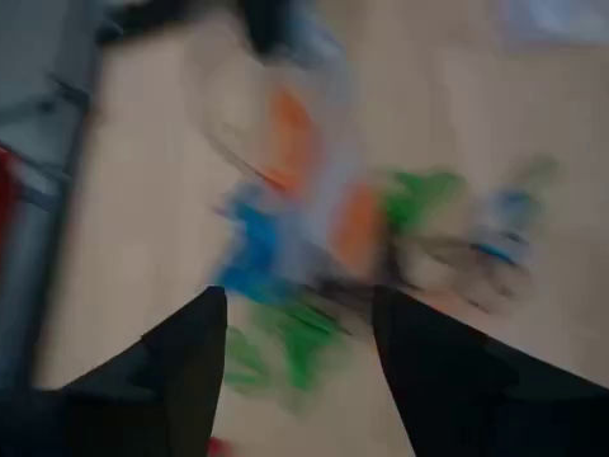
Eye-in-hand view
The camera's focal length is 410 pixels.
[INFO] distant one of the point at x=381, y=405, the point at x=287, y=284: the point at x=287, y=284
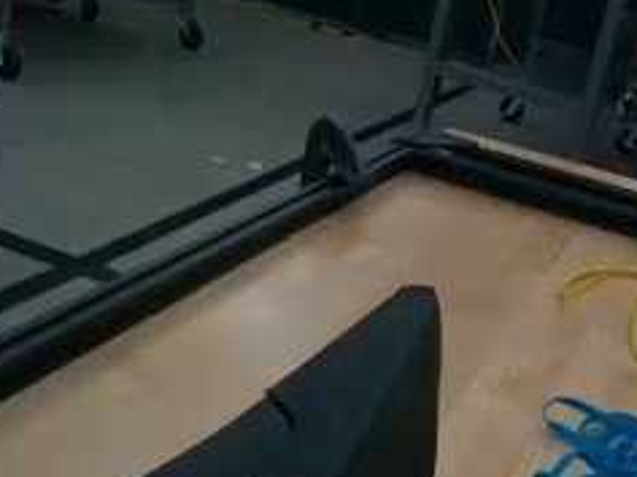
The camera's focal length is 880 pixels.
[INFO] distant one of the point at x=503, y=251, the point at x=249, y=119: the point at x=249, y=119
